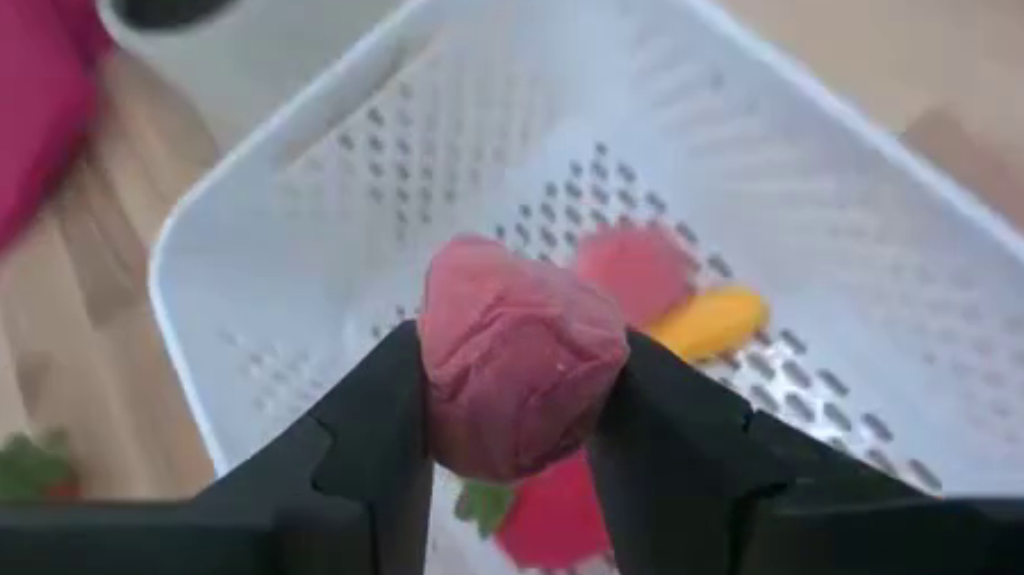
With y measured upward from the image's bottom edge, is the y of the tupperware greater than the y of the pink ball? Answer: Yes.
Which wording, farther from or closer to, turns 'the tupperware is ___ the lens than the pink ball' into an incorrect statement? Answer: Closer to.
In 'the tupperware is ___ the camera than the pink ball', which phrase, closer to or farther from, would make the sentence right? Answer: Farther from.
